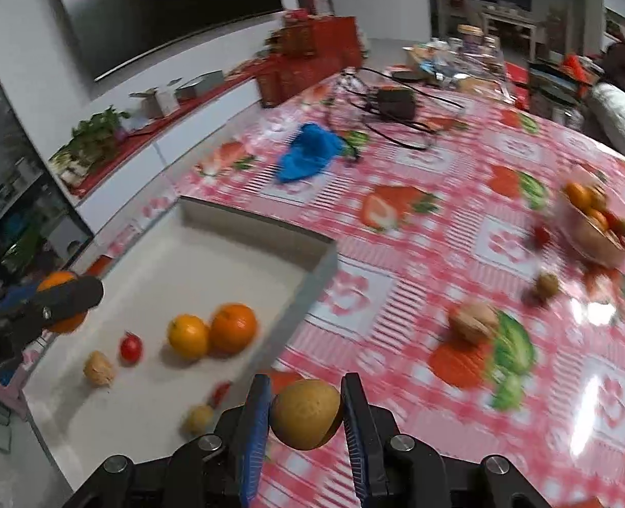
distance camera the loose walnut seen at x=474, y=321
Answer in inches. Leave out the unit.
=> 7.6
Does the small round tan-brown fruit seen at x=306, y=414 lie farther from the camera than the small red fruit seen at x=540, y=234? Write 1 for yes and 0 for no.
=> 0
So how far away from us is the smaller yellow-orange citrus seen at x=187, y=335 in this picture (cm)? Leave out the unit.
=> 20.6
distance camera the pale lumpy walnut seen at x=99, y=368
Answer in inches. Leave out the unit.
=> 8.1
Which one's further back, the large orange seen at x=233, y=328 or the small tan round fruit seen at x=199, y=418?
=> large orange
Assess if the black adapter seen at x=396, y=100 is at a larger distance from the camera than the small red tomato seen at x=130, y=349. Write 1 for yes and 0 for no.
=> 1
